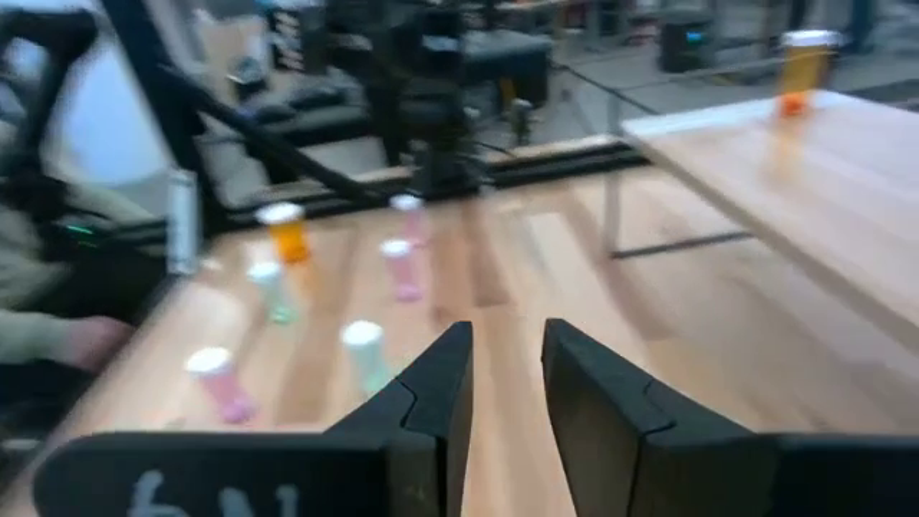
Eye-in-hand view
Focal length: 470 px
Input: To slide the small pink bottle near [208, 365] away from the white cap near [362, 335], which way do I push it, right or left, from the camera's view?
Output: left
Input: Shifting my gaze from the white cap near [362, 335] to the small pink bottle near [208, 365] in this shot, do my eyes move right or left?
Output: left
